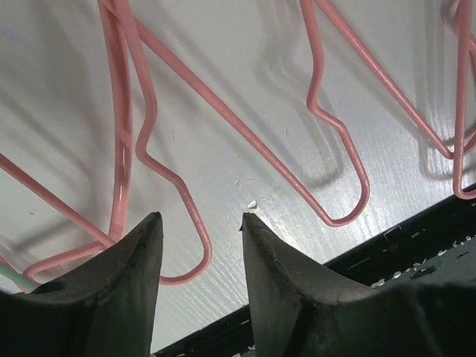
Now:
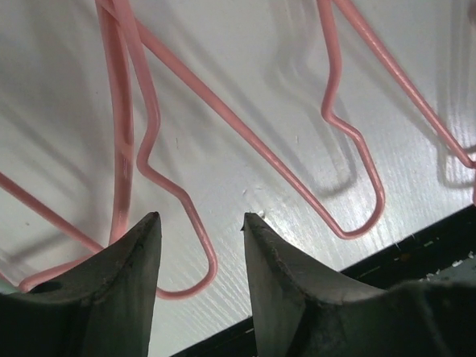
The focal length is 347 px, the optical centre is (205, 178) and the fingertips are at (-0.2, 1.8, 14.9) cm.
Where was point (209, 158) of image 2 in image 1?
[203, 149]
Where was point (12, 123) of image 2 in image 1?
[18, 117]
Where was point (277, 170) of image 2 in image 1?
[267, 160]
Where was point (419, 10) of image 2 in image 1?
[395, 10]
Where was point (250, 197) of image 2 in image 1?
[242, 187]
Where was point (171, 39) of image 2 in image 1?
[166, 37]
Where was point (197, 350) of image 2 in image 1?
[194, 341]
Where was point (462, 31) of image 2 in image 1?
[436, 29]
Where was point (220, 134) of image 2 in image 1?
[213, 126]
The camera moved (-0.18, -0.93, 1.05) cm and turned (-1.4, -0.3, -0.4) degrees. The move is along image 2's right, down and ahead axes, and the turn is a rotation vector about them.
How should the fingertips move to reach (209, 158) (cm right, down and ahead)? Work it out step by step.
In image 1: (203, 149)
Lens distortion: small
With the camera's turn undone = (203, 149) rotated by (1.4, 0.3, 0.4) degrees = (205, 140)
Parallax in y = 140 − 158 = -18 px
Pixels from centre = 140 − 178 = -38 px
Depth = (focal length × move down − pixels from centre × move ahead) / parallax = (347 × (-0.93) − (-38) × 1.05) / (-18) = (-322.71 − (-39.9)) / (-18) = -282.81 / (-18) = 15.7 cm
Right of the camera = (x − centre x) × depth / focal length = (209 − 205) × 15.7 / 347 = 0.2 cm
Down from the camera = (y − centre y) × depth / focal length = (158 − 178) × 15.7 / 347 = -0.9 cm
Offset = (right, down, depth) − fingertips = (0.2, -0.9, 15.7) − (-0.2, 1.8, 14.9) = (0.4, -2.7, 0.8) cm
If I closed now, would that point be between the fingertips? no
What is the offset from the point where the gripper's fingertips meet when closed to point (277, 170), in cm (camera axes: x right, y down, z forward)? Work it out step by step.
In image 1: (267, 160)
Lens distortion: small
With the camera's turn undone = (267, 160) rotated by (1.4, 0.3, 0.4) degrees = (269, 152)
Parallax in y = 152 − 170 = -18 px
Pixels from centre = 152 − 178 = -26 px
Depth = (focal length × move down − pixels from centre × move ahead) / parallax = (347 × (-0.93) − (-26) × 1.05) / (-18) = (-322.71 − (-27.3)) / (-18) = -295.41 / (-18) = 16.4 cm
Right of the camera = (x − centre x) × depth / focal length = (277 − 205) × 16.4 / 347 = 3.4 cm
Down from the camera = (y − centre y) × depth / focal length = (170 − 178) × 16.4 / 347 = -0.4 cm
Offset = (right, down, depth) − fingertips = (3.4, -0.4, 16.4) − (-0.2, 1.8, 14.9) = (3.6, -2.2, 1.5) cm
If I closed now, would that point be between the fingertips? no
